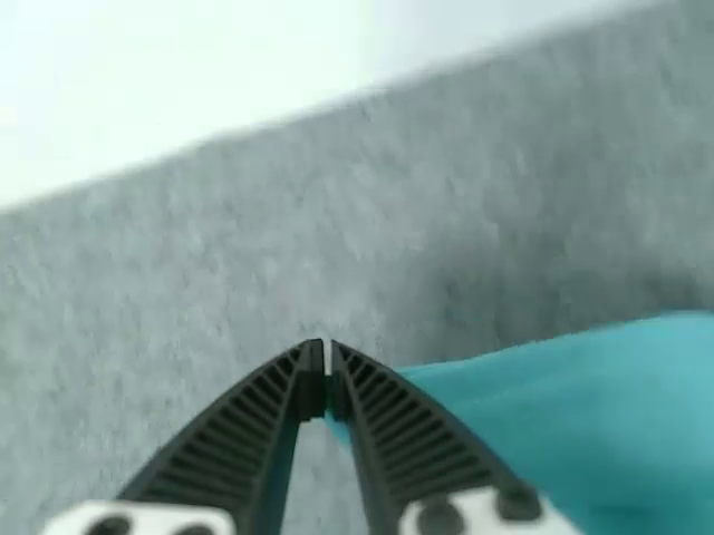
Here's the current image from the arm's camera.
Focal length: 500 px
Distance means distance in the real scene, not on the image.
The straight-line distance between point (656,302) and point (191,269) is 9 inches.
Between point (656,302) and point (509,113), the greater distance from the camera belongs to point (509,113).
Straight-line distance, point (556,284) to point (509,113): 4 inches.
The distance from the camera to point (191,269) is 10 inches.
The image puts point (363,425) at a depth of 4 inches.
The range from the camera to point (180,416) is 9 inches.
The camera sees point (568,271) at a depth of 9 inches.
